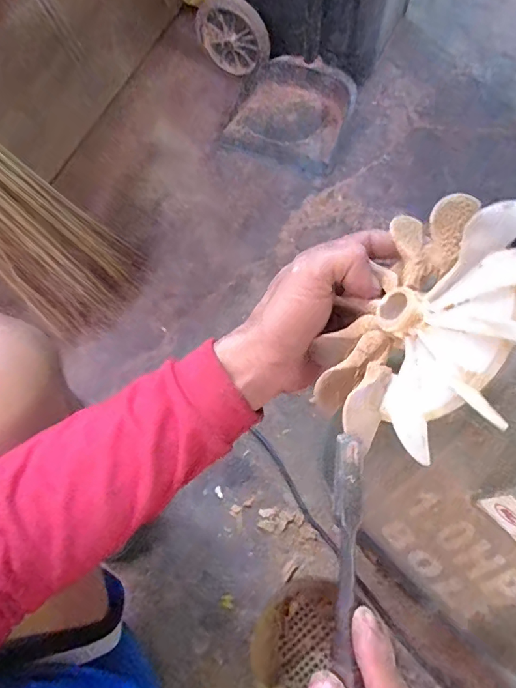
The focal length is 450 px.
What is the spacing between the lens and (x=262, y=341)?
11.04 inches

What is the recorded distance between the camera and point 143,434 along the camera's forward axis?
28.6cm

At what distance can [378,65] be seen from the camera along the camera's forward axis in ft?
3.515

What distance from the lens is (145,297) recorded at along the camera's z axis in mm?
855

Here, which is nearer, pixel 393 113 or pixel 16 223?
pixel 16 223

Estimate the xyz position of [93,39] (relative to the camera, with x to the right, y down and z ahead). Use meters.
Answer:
(-0.368, -0.682, 1.010)

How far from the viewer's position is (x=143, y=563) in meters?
0.677

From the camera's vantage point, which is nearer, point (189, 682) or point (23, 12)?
point (189, 682)

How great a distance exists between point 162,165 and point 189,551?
2.587 ft

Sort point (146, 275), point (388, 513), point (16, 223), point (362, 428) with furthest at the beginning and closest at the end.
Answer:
point (146, 275) > point (16, 223) > point (388, 513) > point (362, 428)

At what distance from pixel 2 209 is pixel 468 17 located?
1189mm

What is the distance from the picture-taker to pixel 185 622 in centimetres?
65.4

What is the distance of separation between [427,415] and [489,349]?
0.043 m

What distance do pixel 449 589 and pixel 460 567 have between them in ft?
0.110

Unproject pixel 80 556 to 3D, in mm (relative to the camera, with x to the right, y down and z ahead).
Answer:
(-114, 136, 290)

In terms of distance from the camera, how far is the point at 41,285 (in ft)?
2.613

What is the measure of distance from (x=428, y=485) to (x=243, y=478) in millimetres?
422

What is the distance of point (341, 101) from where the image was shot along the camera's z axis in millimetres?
1019

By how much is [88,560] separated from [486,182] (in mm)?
977

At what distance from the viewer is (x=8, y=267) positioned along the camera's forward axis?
757mm

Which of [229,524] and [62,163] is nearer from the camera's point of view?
[229,524]

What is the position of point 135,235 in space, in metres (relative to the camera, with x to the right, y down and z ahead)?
(-0.248, -0.220, 0.916)

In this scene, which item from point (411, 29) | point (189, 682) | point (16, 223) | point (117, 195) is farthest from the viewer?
point (411, 29)
